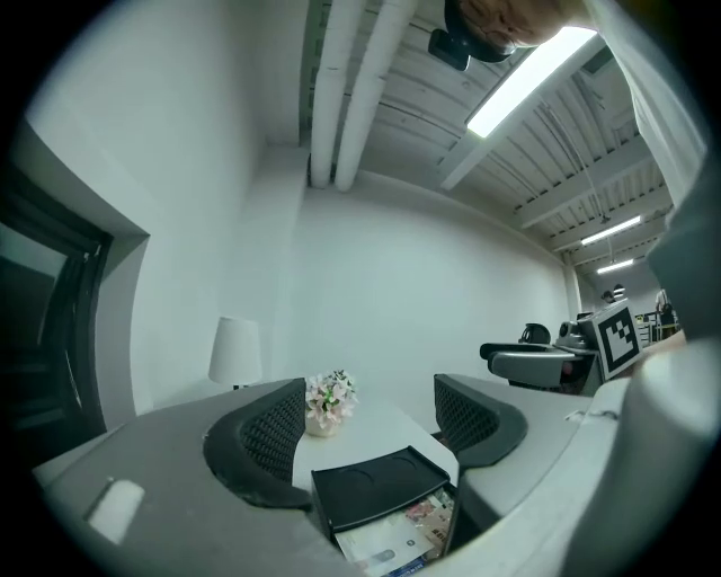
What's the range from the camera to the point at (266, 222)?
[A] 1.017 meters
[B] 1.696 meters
[A]
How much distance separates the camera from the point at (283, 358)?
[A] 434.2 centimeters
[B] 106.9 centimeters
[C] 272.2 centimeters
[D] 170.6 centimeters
[B]
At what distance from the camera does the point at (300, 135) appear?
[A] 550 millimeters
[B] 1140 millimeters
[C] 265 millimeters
[B]
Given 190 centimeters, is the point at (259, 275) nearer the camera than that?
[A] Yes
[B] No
[A]
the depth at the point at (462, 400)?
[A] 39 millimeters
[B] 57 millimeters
[B]
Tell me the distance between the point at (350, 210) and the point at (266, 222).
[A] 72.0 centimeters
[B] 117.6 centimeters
[A]
